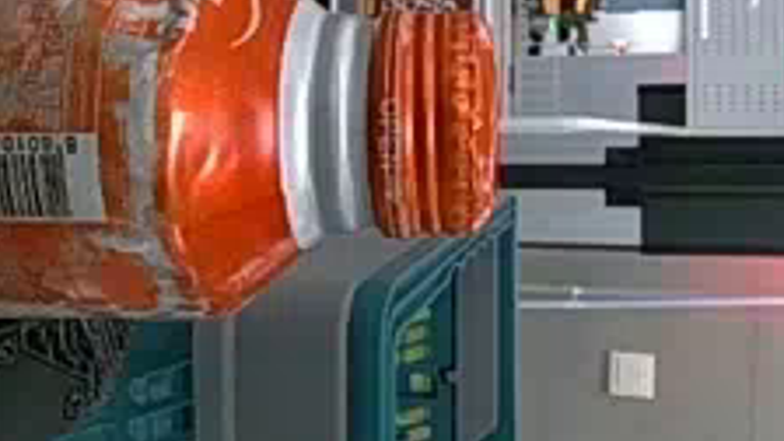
A bar sliding in from the right side of the image would reach which one last, the orange bottle @ column 99, row 124 or the orange cap @ column 432, row 117? the orange bottle
Would moving the gripper leftward in the image take it from the orange cap @ column 432, row 117 toward the orange bottle @ column 99, row 124? yes
